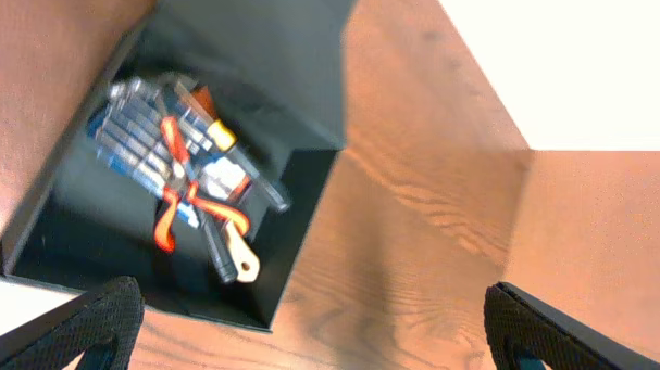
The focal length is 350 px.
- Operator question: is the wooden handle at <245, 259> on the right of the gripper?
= no
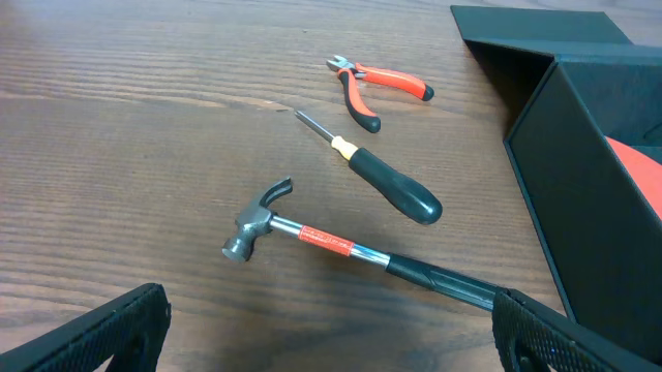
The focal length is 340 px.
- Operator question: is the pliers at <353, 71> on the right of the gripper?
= yes
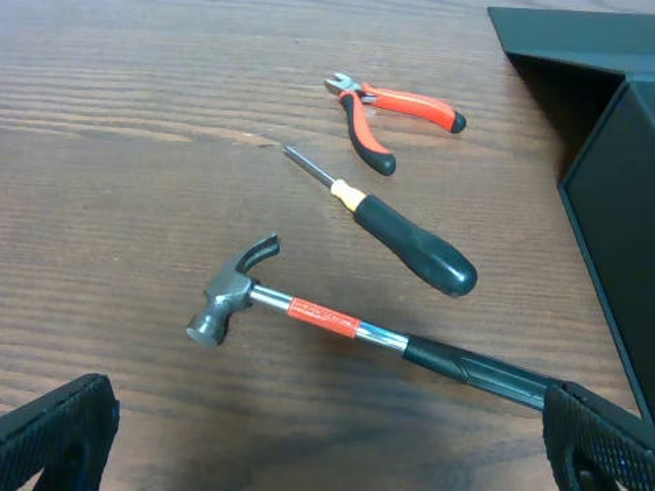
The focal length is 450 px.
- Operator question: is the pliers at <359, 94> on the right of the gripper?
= yes
